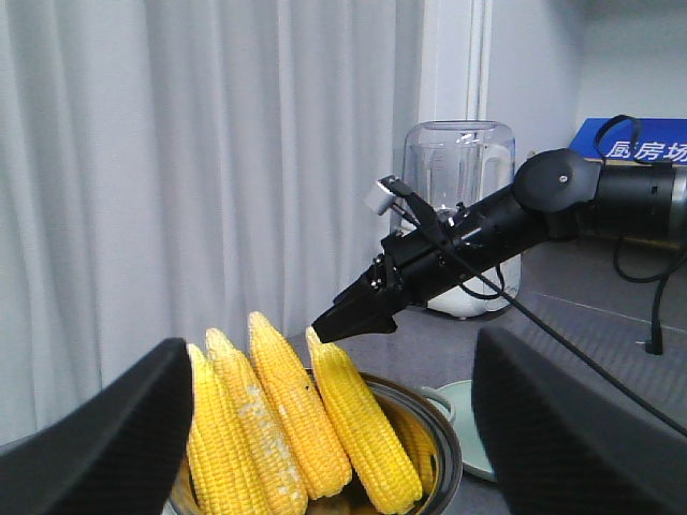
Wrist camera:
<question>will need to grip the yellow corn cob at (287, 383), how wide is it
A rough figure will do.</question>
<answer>approximately 42 mm</answer>
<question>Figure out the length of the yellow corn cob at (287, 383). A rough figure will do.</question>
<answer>approximately 181 mm</answer>
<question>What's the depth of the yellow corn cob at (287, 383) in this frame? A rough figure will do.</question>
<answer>approximately 499 mm</answer>
